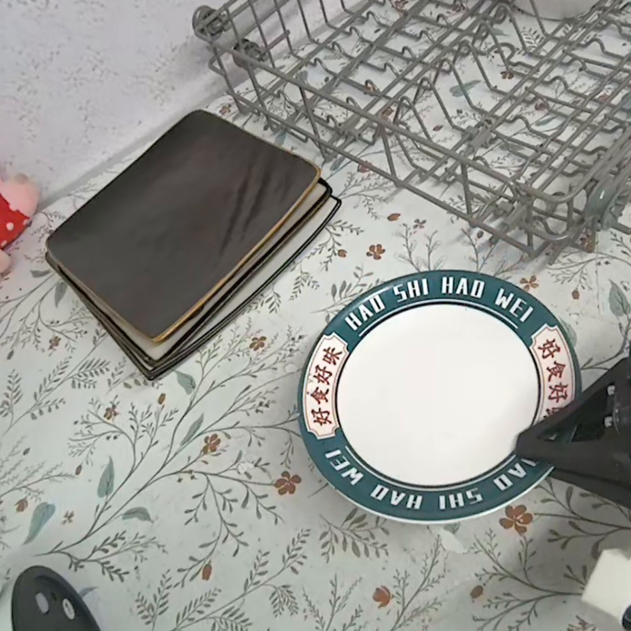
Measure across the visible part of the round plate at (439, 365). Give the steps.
Real size ≈ 17.4 cm
Edges: (391, 518), (480, 274)
Size in pixels = √((480 − 391)² + (518 − 274)²) = 260 px
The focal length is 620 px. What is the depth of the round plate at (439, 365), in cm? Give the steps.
Depth = focal length × real size ÷ size in pixels = 620 × 17.4 ÷ 260 = 41.5 cm
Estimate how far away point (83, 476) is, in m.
0.508
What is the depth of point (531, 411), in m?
0.388
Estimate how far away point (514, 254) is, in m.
0.508
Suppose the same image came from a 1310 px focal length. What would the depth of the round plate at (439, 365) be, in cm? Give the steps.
Depth = focal length × real size ÷ size in pixels = 1310 × 17.4 ÷ 260 = 87.7 cm
